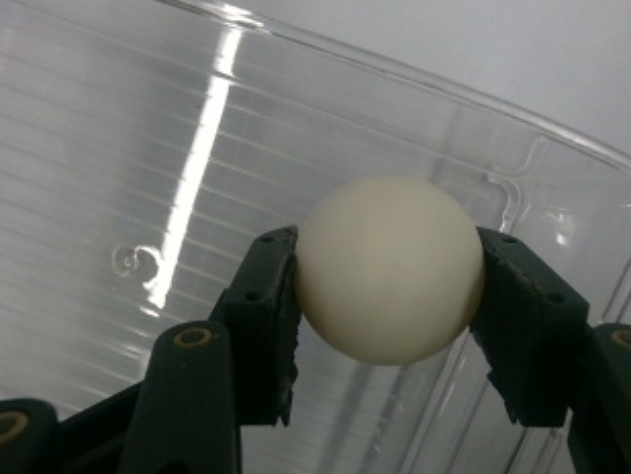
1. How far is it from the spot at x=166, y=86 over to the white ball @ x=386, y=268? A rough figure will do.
roughly 13cm
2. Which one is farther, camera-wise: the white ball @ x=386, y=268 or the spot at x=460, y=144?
the spot at x=460, y=144
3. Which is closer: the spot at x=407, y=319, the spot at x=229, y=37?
the spot at x=407, y=319
